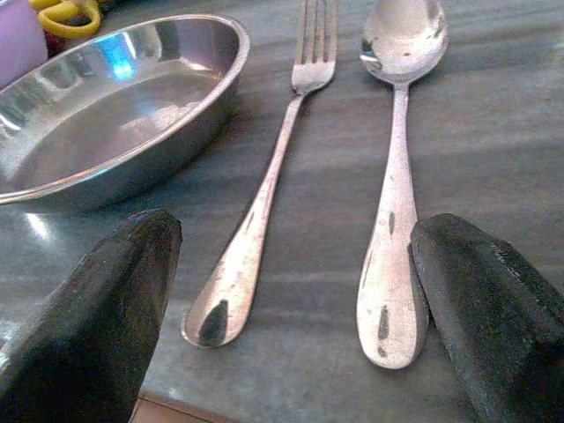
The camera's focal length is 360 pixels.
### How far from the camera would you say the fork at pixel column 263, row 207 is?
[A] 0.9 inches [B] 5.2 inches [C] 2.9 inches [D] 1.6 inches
B

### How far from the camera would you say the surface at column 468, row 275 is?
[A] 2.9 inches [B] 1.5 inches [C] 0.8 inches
A

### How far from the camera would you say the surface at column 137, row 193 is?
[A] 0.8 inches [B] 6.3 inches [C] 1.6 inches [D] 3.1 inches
B

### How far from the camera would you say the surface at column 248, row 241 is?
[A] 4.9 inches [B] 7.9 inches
A

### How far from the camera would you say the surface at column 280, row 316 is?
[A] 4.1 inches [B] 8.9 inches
A

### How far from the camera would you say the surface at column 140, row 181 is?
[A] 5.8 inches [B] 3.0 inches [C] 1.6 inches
A

